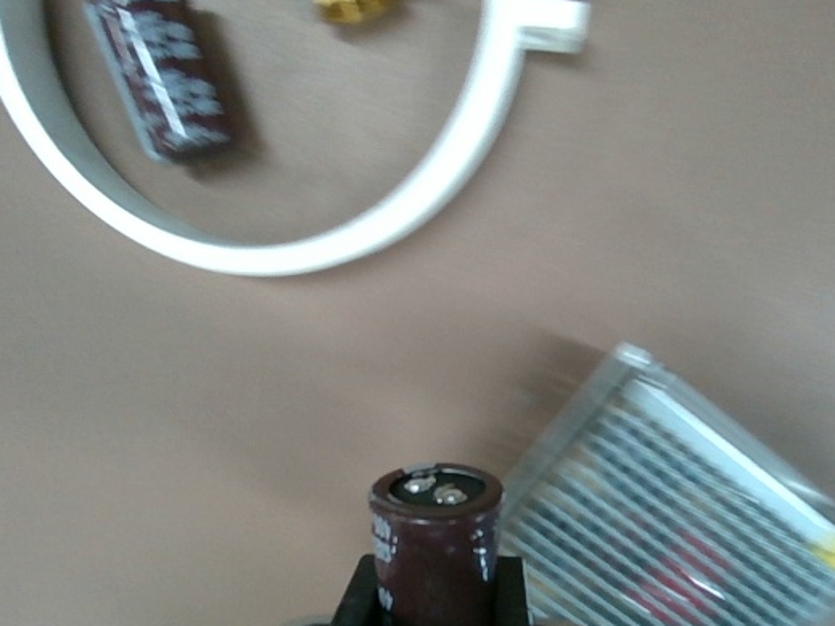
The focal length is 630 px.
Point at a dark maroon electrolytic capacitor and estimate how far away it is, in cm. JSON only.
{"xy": [435, 549], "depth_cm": 12.5}
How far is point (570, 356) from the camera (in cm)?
22.4
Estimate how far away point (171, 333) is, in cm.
22.6
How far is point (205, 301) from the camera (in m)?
0.223
